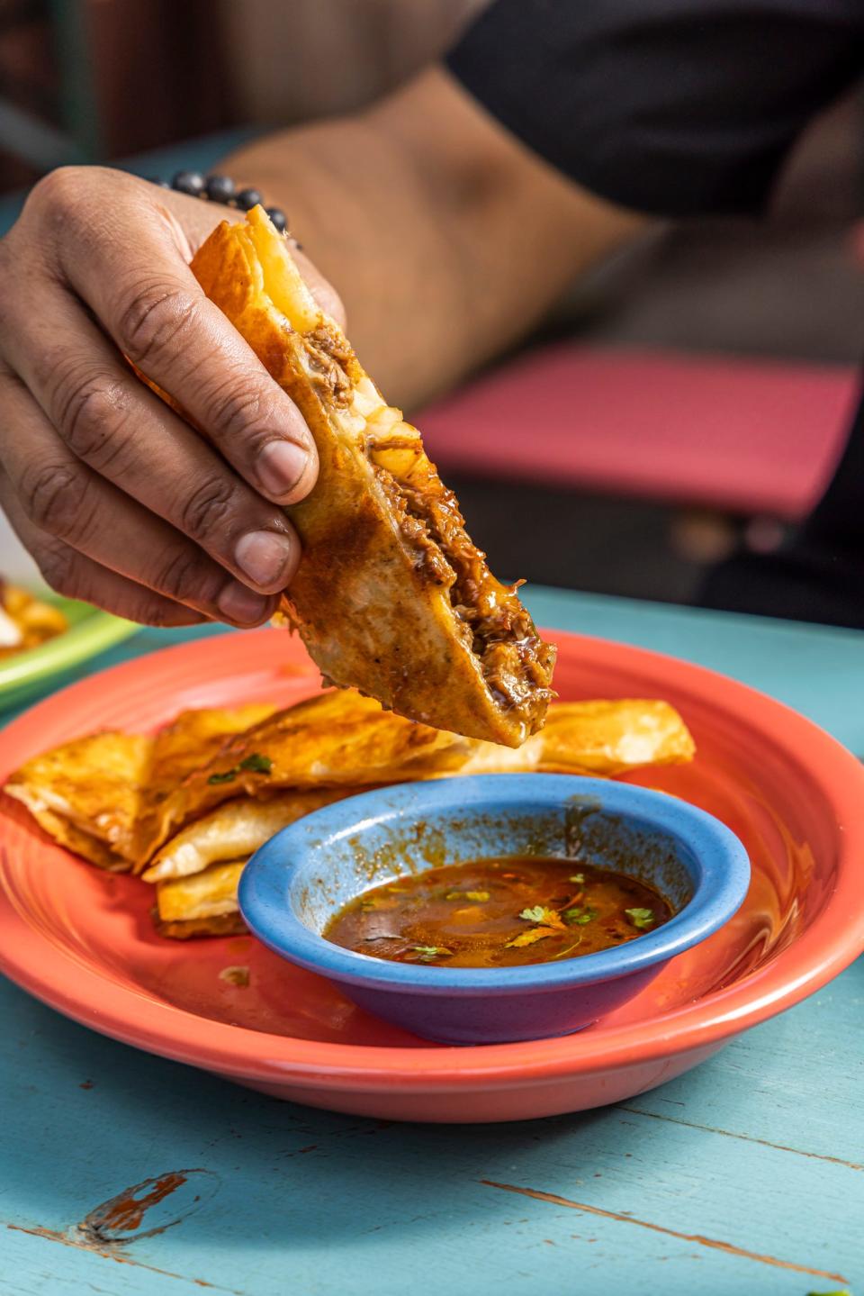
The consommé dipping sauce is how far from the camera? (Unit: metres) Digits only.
0.491
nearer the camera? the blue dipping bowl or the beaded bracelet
blue dipping bowl
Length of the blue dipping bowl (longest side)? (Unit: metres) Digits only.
0.112
